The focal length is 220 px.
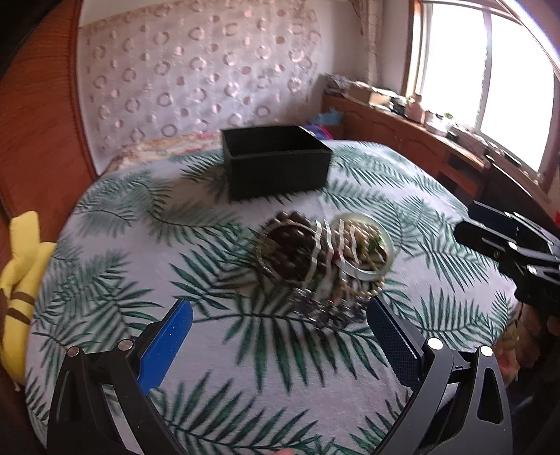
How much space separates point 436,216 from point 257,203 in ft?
0.875

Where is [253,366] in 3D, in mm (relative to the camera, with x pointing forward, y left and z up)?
(124, 17, -85)

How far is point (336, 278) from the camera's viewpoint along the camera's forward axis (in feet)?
0.592

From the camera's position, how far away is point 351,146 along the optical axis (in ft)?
1.427

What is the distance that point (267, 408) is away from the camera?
104mm

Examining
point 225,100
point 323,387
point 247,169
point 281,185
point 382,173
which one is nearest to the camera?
point 323,387

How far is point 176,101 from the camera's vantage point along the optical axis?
59.49 inches

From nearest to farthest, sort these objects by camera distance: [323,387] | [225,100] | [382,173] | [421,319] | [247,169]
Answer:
[323,387] → [421,319] → [247,169] → [382,173] → [225,100]

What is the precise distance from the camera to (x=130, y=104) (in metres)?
1.330

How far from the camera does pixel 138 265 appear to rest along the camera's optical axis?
0.176 meters

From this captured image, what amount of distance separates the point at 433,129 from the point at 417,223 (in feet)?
4.466

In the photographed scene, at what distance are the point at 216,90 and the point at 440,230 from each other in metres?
2.074

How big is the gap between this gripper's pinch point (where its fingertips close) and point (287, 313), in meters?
0.034

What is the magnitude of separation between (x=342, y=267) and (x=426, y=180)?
33.5 cm

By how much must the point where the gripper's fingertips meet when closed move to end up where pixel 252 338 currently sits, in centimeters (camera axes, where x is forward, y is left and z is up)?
(0.8, 1.9, -3.6)

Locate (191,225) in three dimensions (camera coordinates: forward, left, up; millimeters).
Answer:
(220, 95, 14)

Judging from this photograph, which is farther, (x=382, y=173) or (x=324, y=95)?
(x=324, y=95)

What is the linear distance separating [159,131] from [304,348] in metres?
2.193

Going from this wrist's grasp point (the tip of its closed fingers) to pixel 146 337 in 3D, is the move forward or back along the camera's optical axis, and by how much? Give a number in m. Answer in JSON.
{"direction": "back", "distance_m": 0.062}

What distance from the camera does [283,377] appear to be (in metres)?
0.120

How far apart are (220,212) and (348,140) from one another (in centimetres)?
192.4

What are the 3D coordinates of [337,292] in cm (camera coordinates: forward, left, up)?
(17.0, -4.8, -4.5)

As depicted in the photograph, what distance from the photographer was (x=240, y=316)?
151 millimetres

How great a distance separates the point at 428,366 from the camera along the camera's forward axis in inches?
2.07

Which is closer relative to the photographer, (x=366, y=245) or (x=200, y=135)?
(x=366, y=245)

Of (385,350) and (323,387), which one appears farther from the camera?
(323,387)

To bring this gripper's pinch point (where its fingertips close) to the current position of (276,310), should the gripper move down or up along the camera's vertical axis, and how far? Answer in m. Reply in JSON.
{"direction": "down", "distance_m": 0.020}
